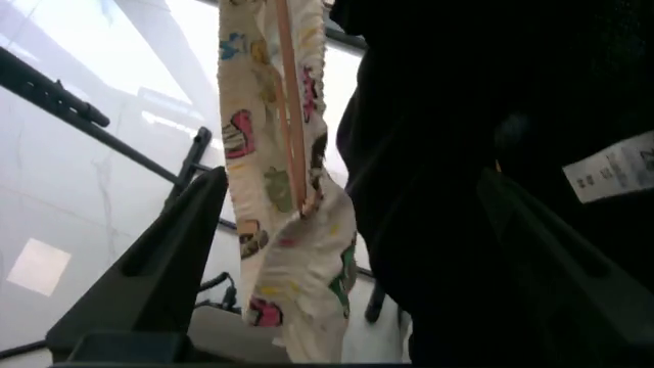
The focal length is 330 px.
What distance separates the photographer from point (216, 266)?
4.134ft

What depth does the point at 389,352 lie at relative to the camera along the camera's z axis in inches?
48.57

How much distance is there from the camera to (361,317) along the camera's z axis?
1.26m
